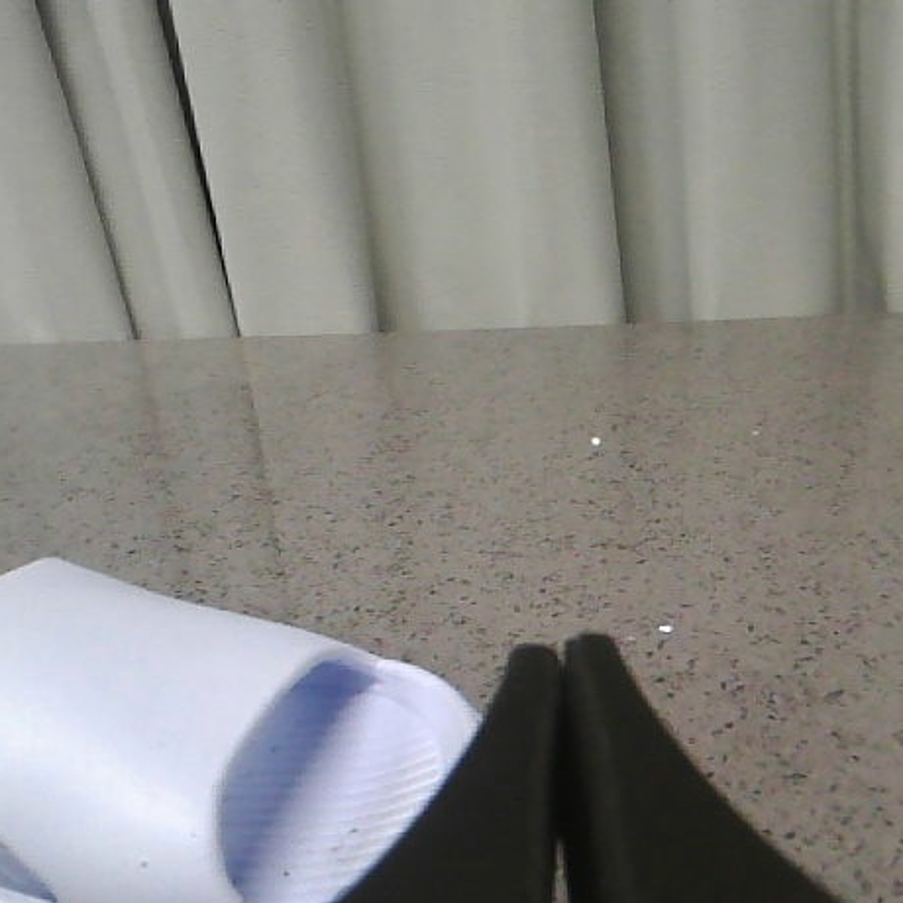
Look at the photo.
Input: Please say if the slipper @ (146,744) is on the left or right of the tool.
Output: Left
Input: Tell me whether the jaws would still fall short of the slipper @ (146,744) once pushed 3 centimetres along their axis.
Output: Yes
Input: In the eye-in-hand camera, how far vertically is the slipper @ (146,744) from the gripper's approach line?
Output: Down by 5.1 centimetres
